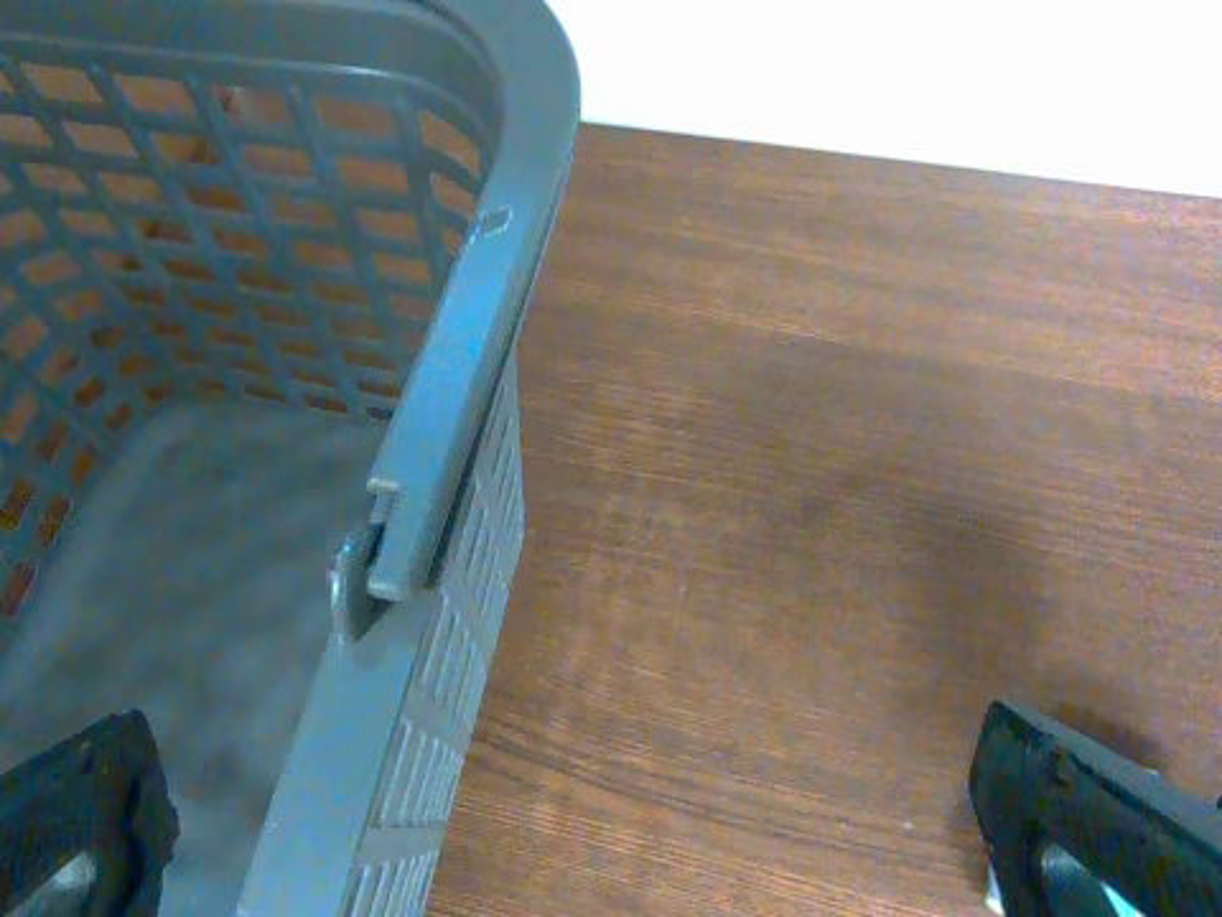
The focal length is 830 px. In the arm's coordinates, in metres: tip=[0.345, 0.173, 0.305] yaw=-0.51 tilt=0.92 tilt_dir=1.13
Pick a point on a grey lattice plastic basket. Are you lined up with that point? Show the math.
Grey lattice plastic basket: pixel (138, 212)
Going straight down, the gripper lands at: (634, 843)
Offset right in the image ≈ -0.194 m
Offset up in the image ≈ 0.230 m
Image right, in the arm's axes = (cos(yaw), sin(yaw)) = (cos(-0.51), sin(-0.51)) = (0.873, -0.488)
Image up, in the arm's axes = (-sin(yaw), cos(yaw)) = (0.488, 0.873)
Move = offset right * image right + offset up * image up = -0.194 * (0.873, -0.488) + 0.230 * (0.488, 0.873) = (-0.057, 0.295) m
Target = tip + move = (0.345, 0.173) + (-0.057, 0.295) = (0.288, 0.468) m
Distance to move = sqrt((-0.057)^2 + 0.295^2) = 0.300 m
Lined up (within 0.02 m)? 0.300 >= 0.02, so no
